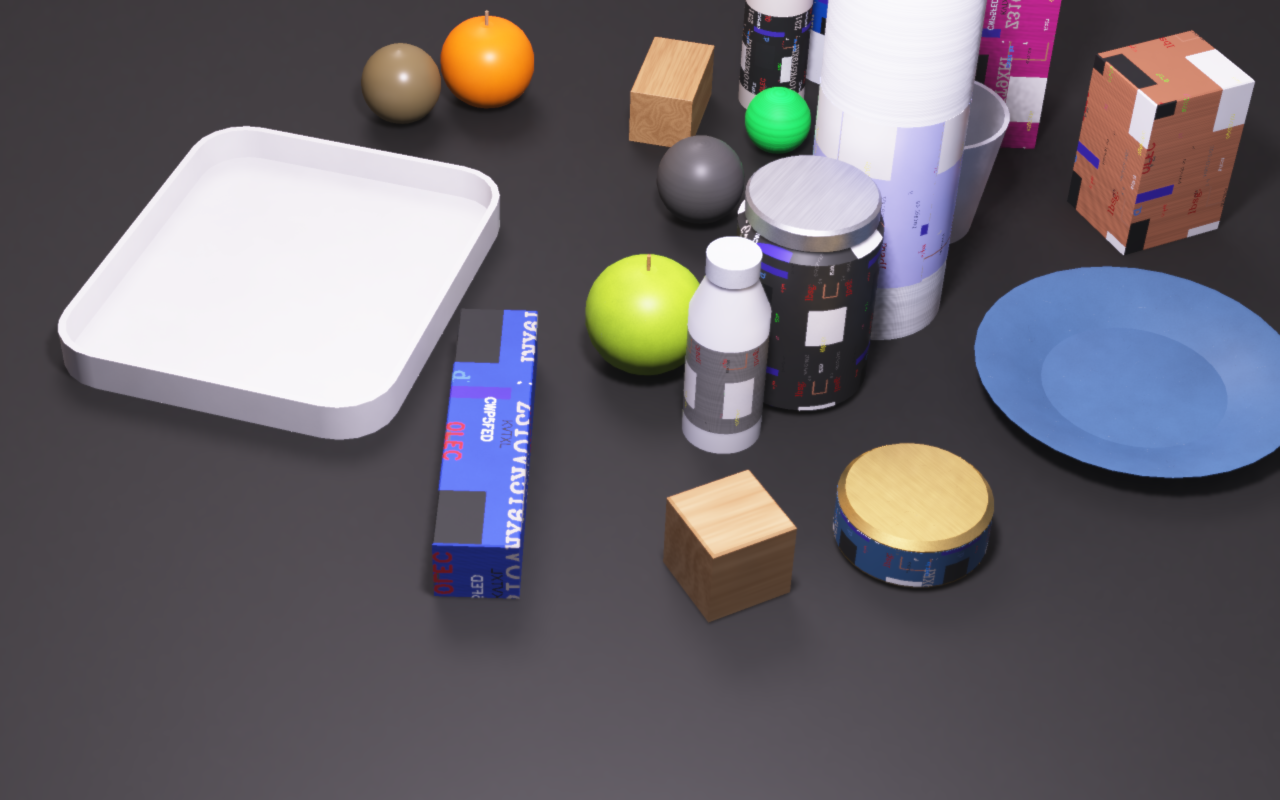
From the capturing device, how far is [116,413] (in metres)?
1.256

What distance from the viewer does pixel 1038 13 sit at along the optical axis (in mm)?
1421

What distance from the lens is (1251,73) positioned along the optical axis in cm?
157.4

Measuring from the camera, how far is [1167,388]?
1297mm

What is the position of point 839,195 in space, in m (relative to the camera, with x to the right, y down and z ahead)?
(0.111, -0.114, 1.216)

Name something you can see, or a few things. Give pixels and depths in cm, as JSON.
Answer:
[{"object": "bottle", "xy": [726, 350], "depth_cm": 119.6}, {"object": "jar", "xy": [815, 275], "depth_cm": 120.3}]

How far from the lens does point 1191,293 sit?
1346 mm

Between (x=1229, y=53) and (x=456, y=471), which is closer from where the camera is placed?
(x=456, y=471)

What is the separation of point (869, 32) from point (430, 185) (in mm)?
353

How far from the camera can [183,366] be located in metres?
1.285

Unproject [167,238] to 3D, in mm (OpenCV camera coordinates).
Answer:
(-299, -102, 1379)

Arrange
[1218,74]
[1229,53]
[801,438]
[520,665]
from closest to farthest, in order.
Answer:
[520,665] → [801,438] → [1218,74] → [1229,53]

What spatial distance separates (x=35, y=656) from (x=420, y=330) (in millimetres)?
302

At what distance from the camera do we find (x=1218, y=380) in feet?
4.278

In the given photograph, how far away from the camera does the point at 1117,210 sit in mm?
1394

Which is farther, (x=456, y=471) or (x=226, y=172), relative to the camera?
(x=226, y=172)

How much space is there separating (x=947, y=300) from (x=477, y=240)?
29.6cm

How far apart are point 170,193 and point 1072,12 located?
68.8cm
